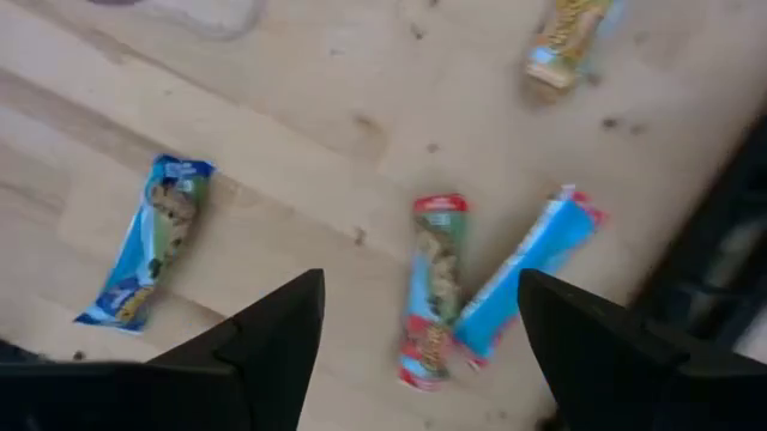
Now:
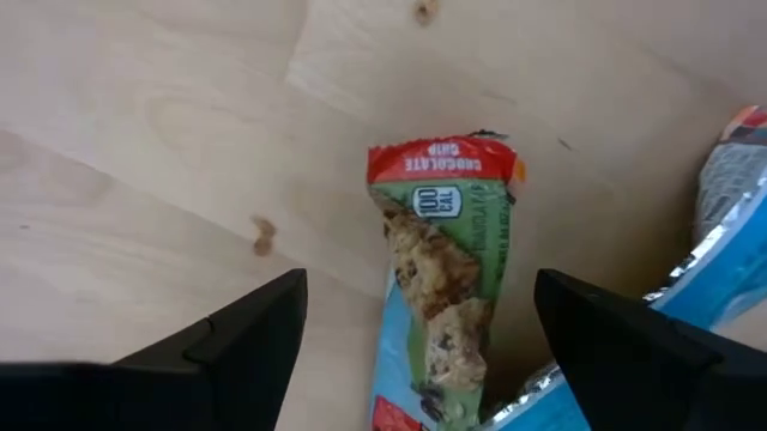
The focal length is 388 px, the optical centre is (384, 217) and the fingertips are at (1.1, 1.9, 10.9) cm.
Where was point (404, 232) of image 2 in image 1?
[425, 231]
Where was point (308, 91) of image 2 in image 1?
[385, 176]
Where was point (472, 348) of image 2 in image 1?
[451, 279]
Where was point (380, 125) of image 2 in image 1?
[415, 190]
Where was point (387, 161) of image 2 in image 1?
[419, 204]
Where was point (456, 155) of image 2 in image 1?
[446, 201]
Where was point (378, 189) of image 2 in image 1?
[415, 215]
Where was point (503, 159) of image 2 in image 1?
[463, 203]
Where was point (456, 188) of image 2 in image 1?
[446, 214]
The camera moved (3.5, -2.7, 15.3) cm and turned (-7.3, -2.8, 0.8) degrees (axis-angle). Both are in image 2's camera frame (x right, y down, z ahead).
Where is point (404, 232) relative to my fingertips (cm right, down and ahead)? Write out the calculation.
Match in image 1: (425, 231)
Lens distortion: small
Corrected for the turn = (425, 231) rotated by (7.3, 2.8, -0.8) degrees = (444, 181)
Shift in y = 181 - 232 = -51 px
Pixels from centre = 181 - 217 = -36 px
Depth = (focal length * move down - pixels from centre * move ahead) / shift = (388 * (-2.7) - (-36) * 15.3) / (-51) = (-1047.6 - (-550.8)) / (-51) = -496.8 / (-51) = 9.7 cm
Right of the camera = (x - centre x) * depth / focal length = (404 - 384) * 9.7 / 388 = 0.5 cm
Down from the camera = (y - centre y) * depth / focal length = (232 - 217) * 9.7 / 388 = 0.4 cm
Offset = (right, down, depth) - fingertips = (0.5, 0.4, 9.7) - (1.1, 1.9, 10.9) = (-0.6, -1.5, -1.2) cm
If I closed now, would that point be between the fingertips? maybe
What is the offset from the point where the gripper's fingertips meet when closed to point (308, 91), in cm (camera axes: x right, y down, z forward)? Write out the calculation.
Match in image 1: (385, 176)
Lens distortion: small
Corrected for the turn = (385, 176) rotated by (7.3, 2.8, -0.8) degrees = (403, 125)
Shift in x = 403 - 308 = 95 px
Pixels from centre = 403 - 384 = 19 px
Depth = (focal length * move right - pixels from centre * move ahead) / shift = (388 * 3.5 - 19 * 15.3) / 95 = (1358 - 290.7) / 95 = 1067.3 / 95 = 11.2 cm
Right of the camera = (x - centre x) * depth / focal length = (308 - 384) * 11.2 / 388 = -2.2 cm
Down from the camera = (y - centre y) * depth / focal length = (91 - 217) * 11.2 / 388 = -3.6 cm
Offset = (right, down, depth) - fingertips = (-2.2, -3.6, 11.2) - (1.1, 1.9, 10.9) = (-3.3, -5.5, 0.3) cm
If I closed now, would that point be between the fingertips? no
